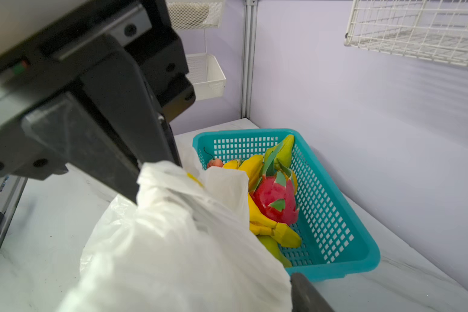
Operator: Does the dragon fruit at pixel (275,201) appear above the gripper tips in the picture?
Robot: Yes.
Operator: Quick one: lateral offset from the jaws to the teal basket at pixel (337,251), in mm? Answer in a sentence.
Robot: To be in line with the teal basket at pixel (337,251), the fingertips should slide 179 millimetres to the right.
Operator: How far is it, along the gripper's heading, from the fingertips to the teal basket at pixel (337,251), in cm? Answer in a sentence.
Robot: For the fingertips to be even with the teal basket at pixel (337,251), the arm must advance 17.2 centimetres.
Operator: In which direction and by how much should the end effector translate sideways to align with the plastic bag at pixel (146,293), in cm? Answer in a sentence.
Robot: The lateral shift required before the jaws line up with the plastic bag at pixel (146,293) is 2.7 centimetres to the left.
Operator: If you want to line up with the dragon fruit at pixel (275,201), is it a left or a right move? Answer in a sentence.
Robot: With respect to the fingers, the dragon fruit at pixel (275,201) is located on the right.
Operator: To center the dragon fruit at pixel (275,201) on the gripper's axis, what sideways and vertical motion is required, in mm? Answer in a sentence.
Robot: The alignment correction needed for the dragon fruit at pixel (275,201) in the gripper's frame is 81 millimetres to the right and 109 millimetres down.
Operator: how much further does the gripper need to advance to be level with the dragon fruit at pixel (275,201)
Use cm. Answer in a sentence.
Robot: The approach depth from the fingertips to the dragon fruit at pixel (275,201) is about 21.5 centimetres.
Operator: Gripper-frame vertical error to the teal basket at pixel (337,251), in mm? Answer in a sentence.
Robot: The up/down offset of the teal basket at pixel (337,251) from the tool axis, in the gripper's frame, is 172 millimetres down.
